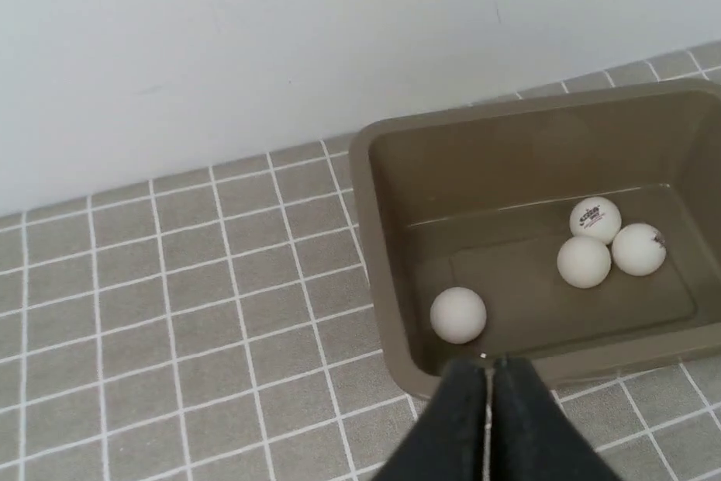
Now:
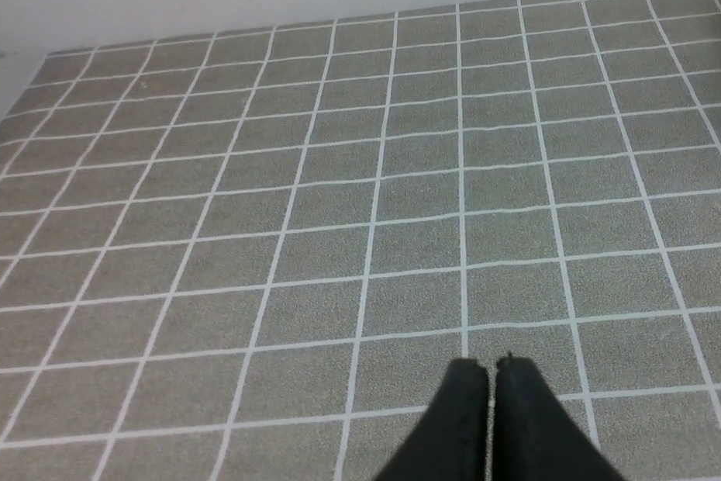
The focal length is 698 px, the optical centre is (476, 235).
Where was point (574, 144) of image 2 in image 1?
[279, 361]
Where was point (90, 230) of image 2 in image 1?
out of view
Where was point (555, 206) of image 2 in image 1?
[267, 440]
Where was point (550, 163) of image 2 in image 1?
[260, 389]
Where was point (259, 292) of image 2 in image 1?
out of view
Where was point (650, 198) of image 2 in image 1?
[343, 416]
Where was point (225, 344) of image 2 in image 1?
out of view
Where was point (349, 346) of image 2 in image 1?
out of view
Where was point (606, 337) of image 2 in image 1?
out of view
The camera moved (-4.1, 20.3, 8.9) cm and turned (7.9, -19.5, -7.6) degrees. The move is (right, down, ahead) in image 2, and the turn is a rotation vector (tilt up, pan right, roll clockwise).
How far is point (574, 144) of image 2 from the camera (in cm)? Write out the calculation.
In image 1: (279, 361)
Lens distortion: small
With the camera's turn undone = (279, 361) rotated by (-7.9, 19.5, 7.6) degrees = (498, 445)
Parallax in y = 445 - 144 = 301 px
Pixels from centre = 445 - 235 = 210 px
Depth = (focal length * move down - pixels from centre * move ahead) / parallax = (698 * 20.3 - 210 * 8.9) / 301 = (14169.4 - 1869) / 301 = 12300.4 / 301 = 40.9 cm
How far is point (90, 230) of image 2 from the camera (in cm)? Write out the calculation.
In image 1: out of view, so can't triangulate
Depth by eye ~ 37.7 cm
